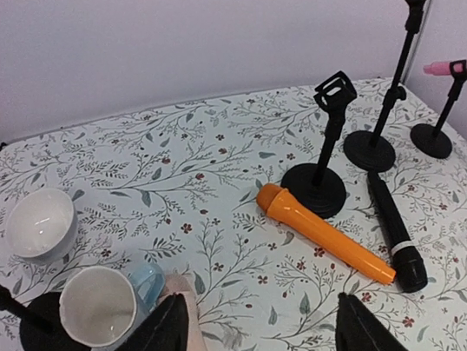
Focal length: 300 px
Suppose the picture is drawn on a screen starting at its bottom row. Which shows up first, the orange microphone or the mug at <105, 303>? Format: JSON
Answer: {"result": "the mug"}
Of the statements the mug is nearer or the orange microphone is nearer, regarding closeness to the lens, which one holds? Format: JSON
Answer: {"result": "the mug is nearer"}
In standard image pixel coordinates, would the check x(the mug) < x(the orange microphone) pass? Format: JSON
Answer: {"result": "yes"}
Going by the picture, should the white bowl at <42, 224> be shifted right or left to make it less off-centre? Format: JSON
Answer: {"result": "right"}
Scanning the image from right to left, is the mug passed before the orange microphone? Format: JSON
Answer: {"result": "no"}
